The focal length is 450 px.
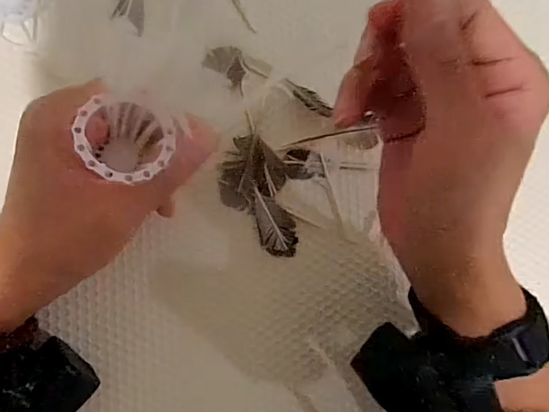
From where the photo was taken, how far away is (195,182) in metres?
0.258

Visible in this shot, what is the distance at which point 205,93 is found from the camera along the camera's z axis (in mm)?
259

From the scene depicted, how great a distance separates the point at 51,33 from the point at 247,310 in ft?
0.633

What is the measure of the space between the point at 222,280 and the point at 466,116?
5.89 inches

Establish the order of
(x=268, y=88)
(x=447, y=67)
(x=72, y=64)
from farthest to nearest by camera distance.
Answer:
(x=268, y=88), (x=72, y=64), (x=447, y=67)

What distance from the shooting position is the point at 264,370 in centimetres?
26.8

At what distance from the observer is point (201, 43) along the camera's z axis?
260 millimetres

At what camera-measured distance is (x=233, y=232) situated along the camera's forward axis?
264 mm

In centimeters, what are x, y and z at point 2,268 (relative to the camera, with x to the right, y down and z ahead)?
(-11.5, 2.7, 18.0)

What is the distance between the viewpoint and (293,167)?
0.898 feet

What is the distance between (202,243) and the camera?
26.0 centimetres

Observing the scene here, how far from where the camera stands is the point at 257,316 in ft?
0.878

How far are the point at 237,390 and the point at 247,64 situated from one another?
0.623 feet

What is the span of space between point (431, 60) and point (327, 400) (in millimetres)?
197

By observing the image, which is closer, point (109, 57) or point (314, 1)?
point (109, 57)

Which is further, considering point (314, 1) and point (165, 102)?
point (314, 1)

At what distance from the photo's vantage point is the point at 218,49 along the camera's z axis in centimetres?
26.2

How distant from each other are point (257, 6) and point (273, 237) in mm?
140

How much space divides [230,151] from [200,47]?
2.49 inches

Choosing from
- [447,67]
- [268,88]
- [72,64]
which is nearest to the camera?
[447,67]

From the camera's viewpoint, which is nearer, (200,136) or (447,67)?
(447,67)

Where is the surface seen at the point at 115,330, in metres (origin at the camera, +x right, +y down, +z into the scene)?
(-0.090, 0.070, 0.249)

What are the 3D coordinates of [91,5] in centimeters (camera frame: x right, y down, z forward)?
(-10.5, -11.6, 24.5)
